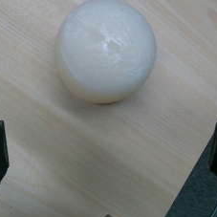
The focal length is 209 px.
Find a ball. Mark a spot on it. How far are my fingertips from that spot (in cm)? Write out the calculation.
Where the fingertips would meet: pixel (105, 126), depth ≈ 11.2 cm
Ball: pixel (106, 49), depth ≈ 12.2 cm
Forward = object depth - fingertip depth = 12.2 - 11.2 = 1.0 cm
Right of the fingertips ≈ 0.2 cm
Down from the fingertips ≈ -4.5 cm
Straight-line distance = √(forward² + right² + down²) = √(1.0² + 0.2² + (-4.5)²) = 4.6 cm
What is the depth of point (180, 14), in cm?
17.3
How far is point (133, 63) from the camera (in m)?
0.124
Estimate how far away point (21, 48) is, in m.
0.155
